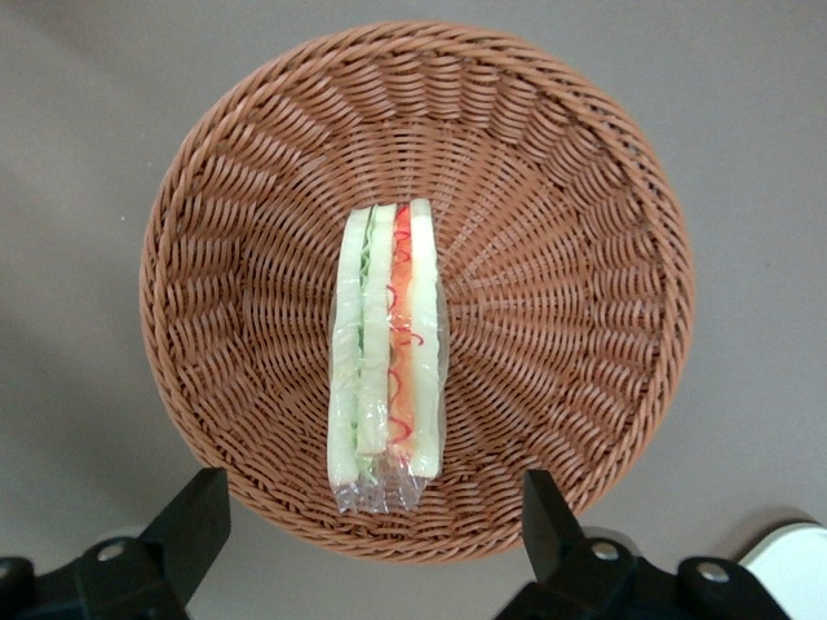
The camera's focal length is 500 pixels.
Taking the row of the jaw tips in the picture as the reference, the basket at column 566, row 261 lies above it.
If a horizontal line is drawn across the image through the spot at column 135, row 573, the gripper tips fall above it.
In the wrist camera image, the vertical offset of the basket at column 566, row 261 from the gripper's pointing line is 62 millimetres up.
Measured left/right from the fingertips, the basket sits 101 millimetres right.
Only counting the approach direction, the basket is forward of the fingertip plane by 142 millimetres.
